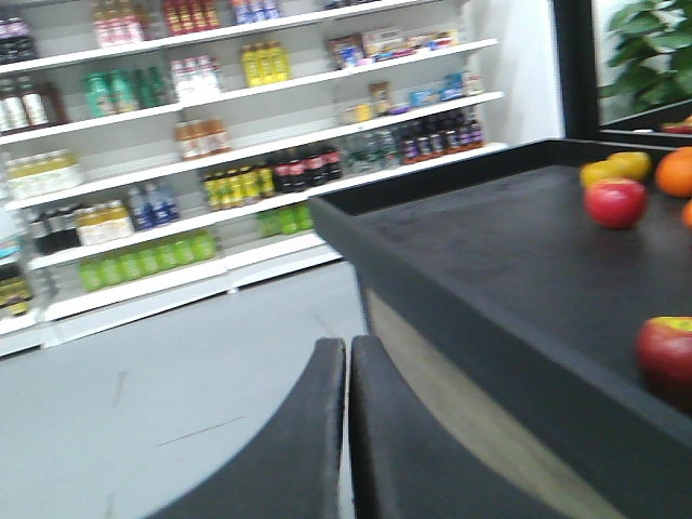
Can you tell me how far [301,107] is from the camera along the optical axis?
3167 millimetres

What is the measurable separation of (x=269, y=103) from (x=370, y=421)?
10.366ft

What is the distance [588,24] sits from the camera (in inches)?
53.29

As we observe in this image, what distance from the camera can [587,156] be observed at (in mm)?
1359

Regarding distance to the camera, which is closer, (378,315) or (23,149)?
(378,315)

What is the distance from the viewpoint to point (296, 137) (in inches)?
118.82

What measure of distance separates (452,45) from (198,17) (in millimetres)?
1394

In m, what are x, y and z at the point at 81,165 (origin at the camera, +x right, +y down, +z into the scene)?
(-1.394, -0.414, 2.871)

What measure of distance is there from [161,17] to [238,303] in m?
1.510

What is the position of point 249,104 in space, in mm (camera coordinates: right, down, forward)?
(-540, -796, 3062)

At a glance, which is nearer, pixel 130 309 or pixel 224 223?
pixel 130 309

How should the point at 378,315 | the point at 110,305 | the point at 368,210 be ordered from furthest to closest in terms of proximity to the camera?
the point at 110,305 > the point at 368,210 > the point at 378,315

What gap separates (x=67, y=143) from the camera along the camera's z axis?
9.244ft

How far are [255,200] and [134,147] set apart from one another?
0.712m

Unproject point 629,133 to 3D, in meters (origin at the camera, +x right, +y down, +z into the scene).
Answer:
(0.724, -0.280, 1.365)

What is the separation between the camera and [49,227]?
2716mm

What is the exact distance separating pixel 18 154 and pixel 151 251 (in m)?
0.807

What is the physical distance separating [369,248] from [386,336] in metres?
0.366

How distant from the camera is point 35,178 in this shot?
256.2cm

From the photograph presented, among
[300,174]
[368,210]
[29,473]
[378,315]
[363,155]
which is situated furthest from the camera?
[363,155]

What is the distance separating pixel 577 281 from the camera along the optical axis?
0.797 metres

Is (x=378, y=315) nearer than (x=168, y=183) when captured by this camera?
Yes

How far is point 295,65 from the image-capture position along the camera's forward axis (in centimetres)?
309.9
